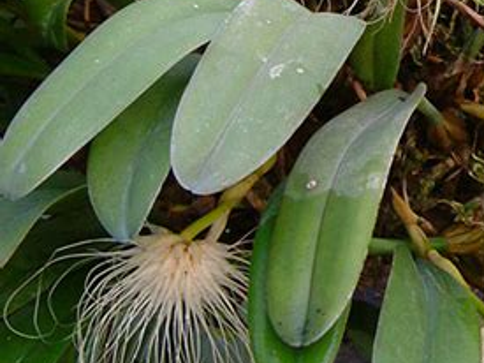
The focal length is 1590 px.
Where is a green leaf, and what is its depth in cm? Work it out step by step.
Pixel: (331, 215)
Edges: (284, 339), (379, 94)
Span in pixels = sqrt((379 - 284)^2 + (339 - 94)^2) = 263 px
Physical span: about 15.4 cm
Depth = focal length * physical span / span in pixels = 1590 * 15.4 / 263 = 93.1 cm
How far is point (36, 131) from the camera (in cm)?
90.3
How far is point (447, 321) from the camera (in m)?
0.982
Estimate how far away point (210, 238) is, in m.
1.009
